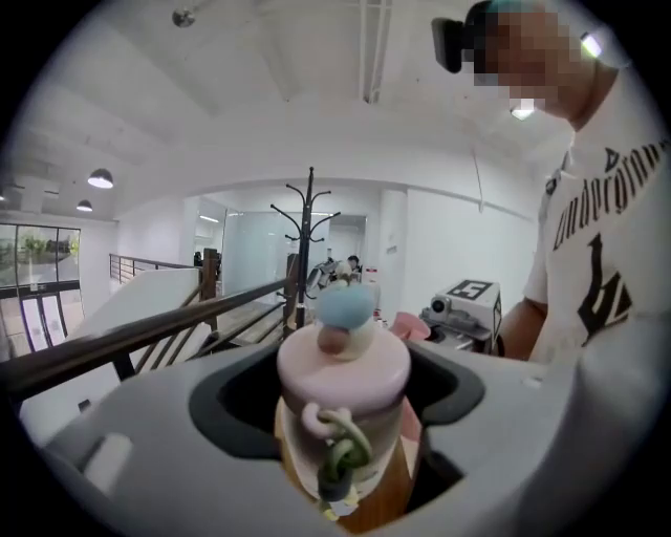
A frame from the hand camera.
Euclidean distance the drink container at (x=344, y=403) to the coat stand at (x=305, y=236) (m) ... 0.9
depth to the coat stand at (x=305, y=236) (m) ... 0.9
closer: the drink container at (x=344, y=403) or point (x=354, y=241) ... drink container at (x=344, y=403)
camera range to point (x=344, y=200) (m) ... 3.6
